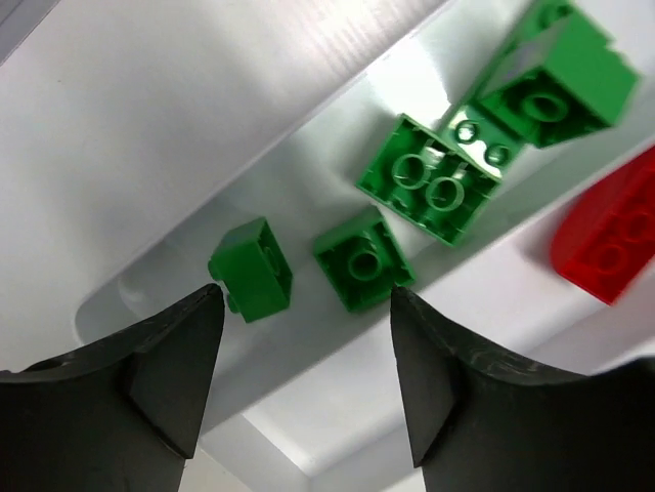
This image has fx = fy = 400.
From the green lego at [360, 256] to the small green brick at [426, 181]: what is the 3D move in camera-relative left/right, up/down and forward/back? Report lengths in cm.
Answer: 2.4 centimeters right; 2.9 centimeters up; 1.2 centimeters back
If the robot moves its gripper to the left, does the gripper head away from the red lego at [604, 243]?
Answer: Yes
